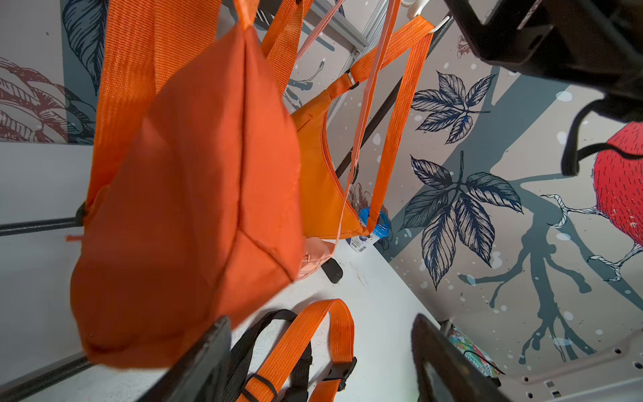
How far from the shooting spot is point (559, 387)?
29.6 centimetres

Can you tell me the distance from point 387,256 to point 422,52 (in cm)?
58.6

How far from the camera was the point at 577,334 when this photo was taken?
1.639 feet

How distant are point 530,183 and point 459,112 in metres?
0.22

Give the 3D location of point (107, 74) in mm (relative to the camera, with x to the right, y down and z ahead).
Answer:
(-128, -69, 135)

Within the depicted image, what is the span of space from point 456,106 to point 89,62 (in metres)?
0.77

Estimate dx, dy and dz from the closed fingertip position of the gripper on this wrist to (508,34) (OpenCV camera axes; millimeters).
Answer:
(135, -159, 66)

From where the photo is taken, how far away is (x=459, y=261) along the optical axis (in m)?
0.62

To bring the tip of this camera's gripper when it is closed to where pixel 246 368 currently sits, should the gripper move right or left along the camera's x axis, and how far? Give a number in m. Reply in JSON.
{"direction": "left", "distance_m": 0.103}

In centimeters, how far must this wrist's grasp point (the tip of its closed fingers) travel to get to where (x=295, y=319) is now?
32.9

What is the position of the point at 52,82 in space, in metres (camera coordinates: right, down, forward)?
(-0.446, -0.179, 0.376)

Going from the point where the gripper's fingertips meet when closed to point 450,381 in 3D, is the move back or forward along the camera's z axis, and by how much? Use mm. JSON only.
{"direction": "back", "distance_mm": 28}

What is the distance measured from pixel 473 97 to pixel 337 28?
0.39 metres

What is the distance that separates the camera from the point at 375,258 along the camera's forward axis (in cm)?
68.3

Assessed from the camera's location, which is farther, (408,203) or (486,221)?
(408,203)

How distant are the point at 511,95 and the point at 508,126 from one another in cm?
6.3

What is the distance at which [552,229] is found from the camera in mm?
498

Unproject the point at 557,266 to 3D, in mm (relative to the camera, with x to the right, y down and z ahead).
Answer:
(530, 146, 503)

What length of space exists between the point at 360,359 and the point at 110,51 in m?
0.51

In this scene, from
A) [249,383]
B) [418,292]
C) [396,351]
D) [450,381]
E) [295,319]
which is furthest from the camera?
[418,292]

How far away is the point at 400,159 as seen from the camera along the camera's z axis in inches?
27.23

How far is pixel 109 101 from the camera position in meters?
0.14

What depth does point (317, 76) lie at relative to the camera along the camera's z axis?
73.1 centimetres

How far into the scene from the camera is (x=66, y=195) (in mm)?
351

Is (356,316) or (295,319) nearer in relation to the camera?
(295,319)

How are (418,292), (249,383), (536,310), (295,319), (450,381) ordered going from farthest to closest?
(418,292) > (536,310) > (295,319) > (249,383) > (450,381)
